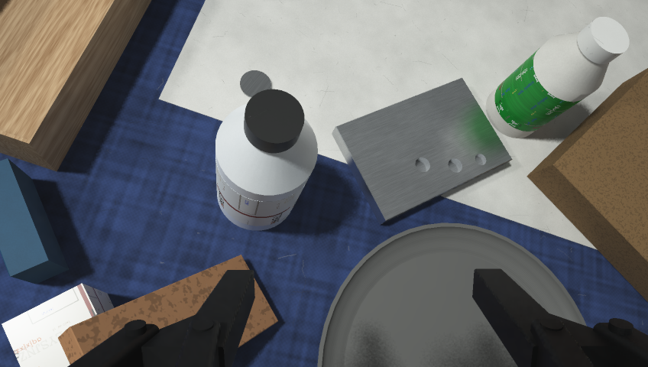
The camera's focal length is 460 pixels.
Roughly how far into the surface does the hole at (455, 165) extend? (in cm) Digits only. 0.8
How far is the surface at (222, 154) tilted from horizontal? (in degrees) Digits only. 57
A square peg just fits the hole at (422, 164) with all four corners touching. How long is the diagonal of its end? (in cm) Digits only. 1.3
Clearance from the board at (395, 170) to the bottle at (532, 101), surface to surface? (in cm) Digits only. 1.3
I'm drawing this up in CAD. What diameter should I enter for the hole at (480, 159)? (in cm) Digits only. 1.0
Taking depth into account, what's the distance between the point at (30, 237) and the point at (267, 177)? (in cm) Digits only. 14.9
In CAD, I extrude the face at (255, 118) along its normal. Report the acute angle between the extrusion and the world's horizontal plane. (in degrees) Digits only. 90
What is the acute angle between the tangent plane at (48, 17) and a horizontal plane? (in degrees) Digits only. 0
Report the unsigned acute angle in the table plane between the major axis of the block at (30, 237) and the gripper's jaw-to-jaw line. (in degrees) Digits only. 61
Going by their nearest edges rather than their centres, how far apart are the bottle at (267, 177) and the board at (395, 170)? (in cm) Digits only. 4.7
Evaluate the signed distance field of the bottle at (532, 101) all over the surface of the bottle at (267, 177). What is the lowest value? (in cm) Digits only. 19.1
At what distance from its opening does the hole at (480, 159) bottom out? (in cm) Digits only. 0.5
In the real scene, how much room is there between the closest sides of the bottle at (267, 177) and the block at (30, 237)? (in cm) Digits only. 10.7
